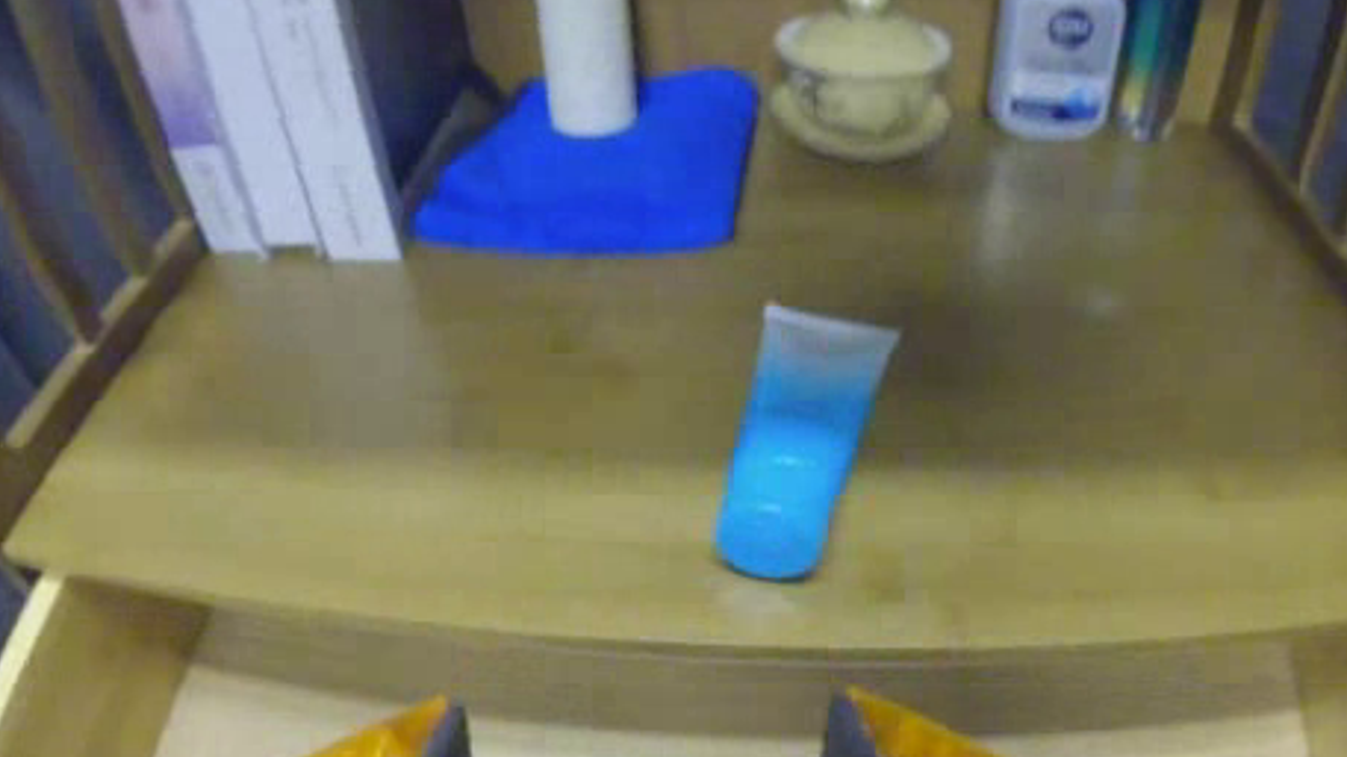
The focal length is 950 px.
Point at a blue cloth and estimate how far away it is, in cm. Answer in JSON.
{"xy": [632, 192], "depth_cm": 39.8}
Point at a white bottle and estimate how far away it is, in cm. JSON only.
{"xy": [1065, 1], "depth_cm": 38.5}
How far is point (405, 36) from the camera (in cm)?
37.7
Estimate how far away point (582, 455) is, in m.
0.30
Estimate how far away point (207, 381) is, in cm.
34.1
